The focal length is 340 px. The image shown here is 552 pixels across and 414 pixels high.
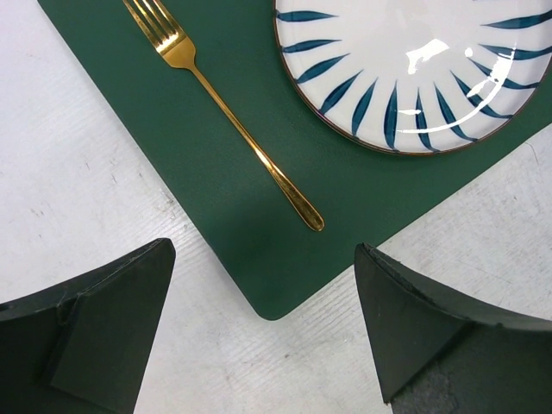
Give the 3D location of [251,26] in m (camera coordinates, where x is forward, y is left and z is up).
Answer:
(0.248, 0.017, 0.136)

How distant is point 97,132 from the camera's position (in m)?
0.247

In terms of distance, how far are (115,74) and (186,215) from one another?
11.4 cm

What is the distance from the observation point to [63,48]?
245 mm

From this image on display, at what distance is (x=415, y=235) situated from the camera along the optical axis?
0.842 ft

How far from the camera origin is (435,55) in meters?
0.248

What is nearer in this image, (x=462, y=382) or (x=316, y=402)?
(x=462, y=382)

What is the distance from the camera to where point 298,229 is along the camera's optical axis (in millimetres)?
251

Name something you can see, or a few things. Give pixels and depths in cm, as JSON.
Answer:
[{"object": "placemat", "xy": [362, 191], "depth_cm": 25.2}]

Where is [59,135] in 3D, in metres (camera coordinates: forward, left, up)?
(0.246, 0.157, 0.055)

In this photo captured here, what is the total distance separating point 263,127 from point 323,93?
49 mm

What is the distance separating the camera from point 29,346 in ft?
0.213

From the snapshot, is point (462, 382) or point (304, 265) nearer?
point (462, 382)

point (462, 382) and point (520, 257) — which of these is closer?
point (462, 382)

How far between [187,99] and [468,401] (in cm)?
23.9

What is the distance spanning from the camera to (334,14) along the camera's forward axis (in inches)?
9.77

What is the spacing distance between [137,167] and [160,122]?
38 mm

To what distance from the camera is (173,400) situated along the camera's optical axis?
254 millimetres
